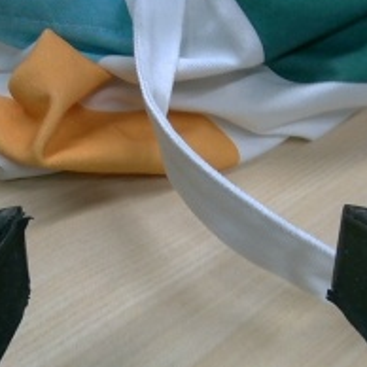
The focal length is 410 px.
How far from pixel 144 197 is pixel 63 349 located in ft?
0.247

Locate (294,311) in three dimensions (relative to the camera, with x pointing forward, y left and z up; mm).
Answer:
(168, -44, -52)

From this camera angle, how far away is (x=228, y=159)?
0.664 ft

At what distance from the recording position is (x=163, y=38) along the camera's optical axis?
168mm

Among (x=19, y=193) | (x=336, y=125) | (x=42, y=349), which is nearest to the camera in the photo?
(x=42, y=349)

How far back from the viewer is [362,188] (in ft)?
0.745

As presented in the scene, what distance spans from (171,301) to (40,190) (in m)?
0.075

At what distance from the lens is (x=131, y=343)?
0.471 ft

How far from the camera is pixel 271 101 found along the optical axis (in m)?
0.196

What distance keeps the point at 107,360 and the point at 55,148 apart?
0.270ft

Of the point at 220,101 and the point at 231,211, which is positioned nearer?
the point at 231,211

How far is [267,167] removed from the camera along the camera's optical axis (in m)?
0.219

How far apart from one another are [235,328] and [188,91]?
4.04 inches

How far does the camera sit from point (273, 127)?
20.9 centimetres

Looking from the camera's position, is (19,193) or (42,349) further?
(19,193)

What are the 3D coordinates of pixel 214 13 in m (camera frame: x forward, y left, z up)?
(0.172, -0.012, 0.069)

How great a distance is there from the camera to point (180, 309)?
6.17 inches
